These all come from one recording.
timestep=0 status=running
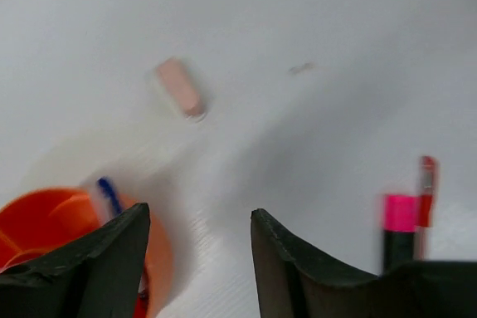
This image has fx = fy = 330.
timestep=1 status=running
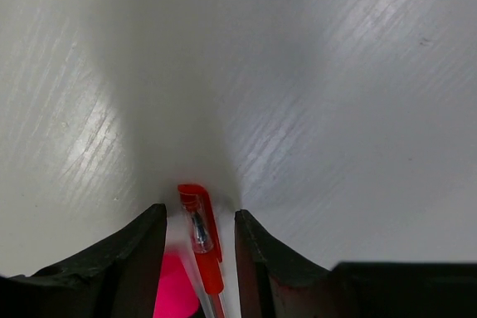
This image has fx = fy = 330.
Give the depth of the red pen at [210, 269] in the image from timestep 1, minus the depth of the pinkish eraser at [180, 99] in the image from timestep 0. -14 cm.
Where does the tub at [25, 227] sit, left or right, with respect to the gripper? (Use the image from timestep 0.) Left.
